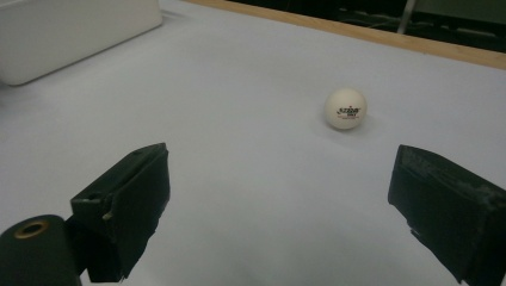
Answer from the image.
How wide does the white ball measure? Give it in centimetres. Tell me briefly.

My estimate is 3.8cm.

